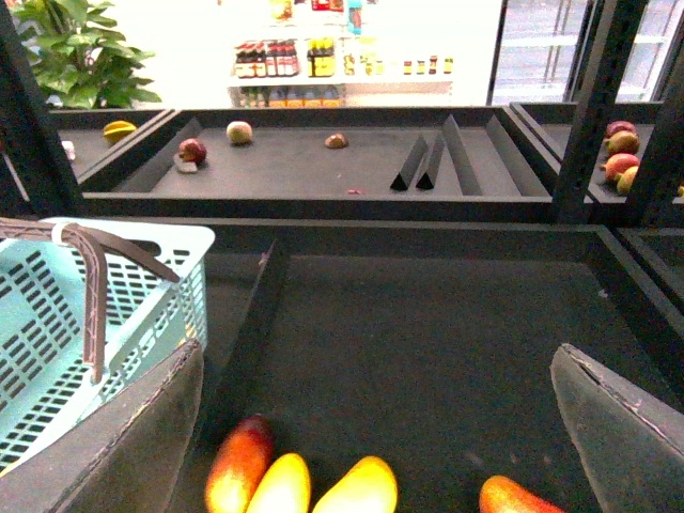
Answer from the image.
what depth is pixel (237,352) at
0.587 meters
Which of these is closer to the viewer: pixel (141,434) or pixel (197,148)?
pixel (141,434)
What's the depth of pixel (208,162) in this frame?
1.303 meters
Which one's further back, pixel (451,317) or pixel (251,468)?
pixel (451,317)
Find the depth of pixel (95,444).
0.066 meters
Using depth, how far is pixel (95,444) from pixel (208,162)?
1.333 meters
